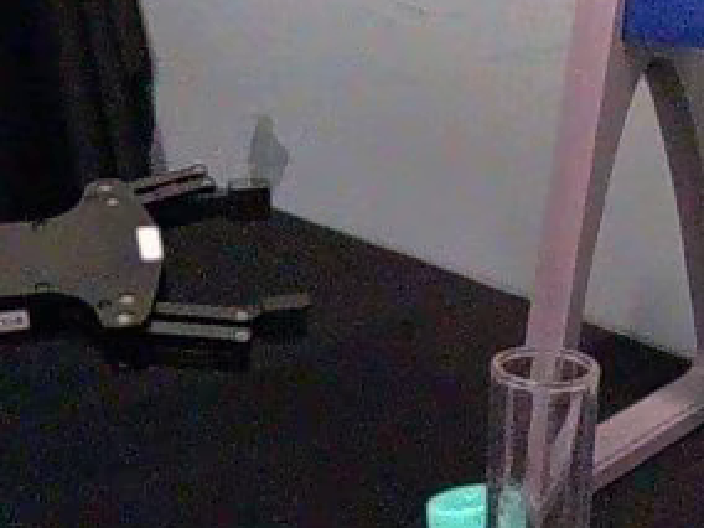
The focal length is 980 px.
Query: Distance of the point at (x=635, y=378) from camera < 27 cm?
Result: no
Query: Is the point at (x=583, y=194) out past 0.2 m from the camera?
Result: yes
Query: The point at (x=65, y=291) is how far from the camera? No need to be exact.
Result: ~38 cm
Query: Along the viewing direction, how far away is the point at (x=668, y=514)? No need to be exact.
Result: ~42 cm
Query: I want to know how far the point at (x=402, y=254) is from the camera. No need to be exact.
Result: ~76 cm
